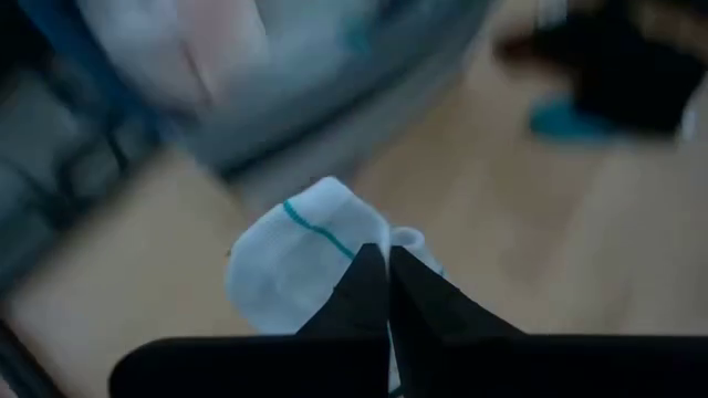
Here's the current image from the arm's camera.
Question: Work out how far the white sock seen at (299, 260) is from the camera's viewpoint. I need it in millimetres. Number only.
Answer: 126

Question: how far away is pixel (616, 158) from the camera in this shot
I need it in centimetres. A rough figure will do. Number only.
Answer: 42

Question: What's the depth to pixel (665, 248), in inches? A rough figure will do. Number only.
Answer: 15

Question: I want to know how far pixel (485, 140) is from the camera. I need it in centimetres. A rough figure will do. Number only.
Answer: 44

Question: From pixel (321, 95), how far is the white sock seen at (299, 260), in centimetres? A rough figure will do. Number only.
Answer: 14

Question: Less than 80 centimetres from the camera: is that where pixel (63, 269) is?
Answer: Yes.

